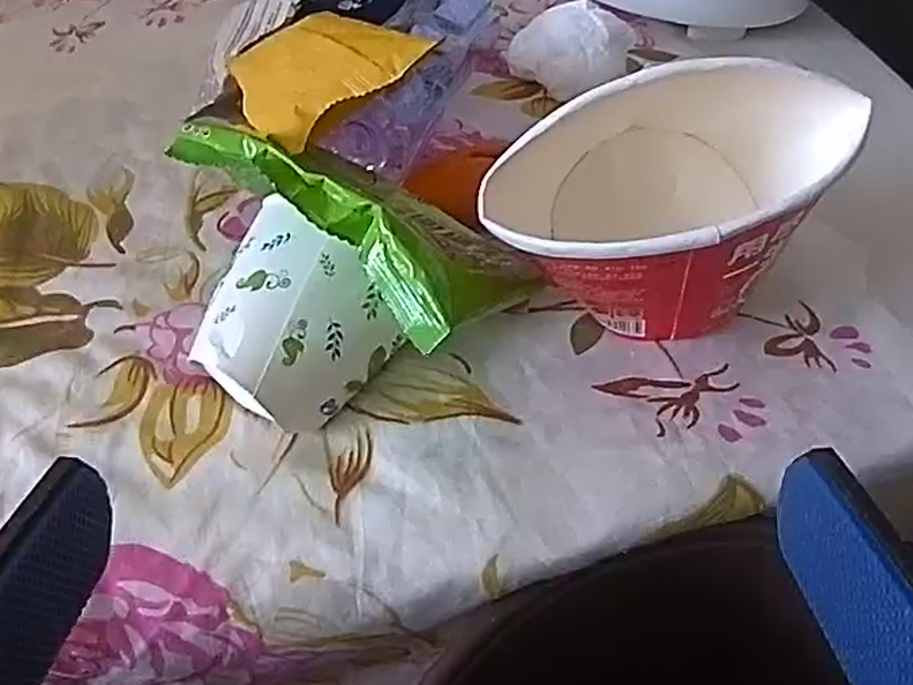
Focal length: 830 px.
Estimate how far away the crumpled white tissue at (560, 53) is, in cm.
46.8
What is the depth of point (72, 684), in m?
0.243
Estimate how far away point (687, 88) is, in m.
0.282
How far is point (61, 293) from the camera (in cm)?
34.2
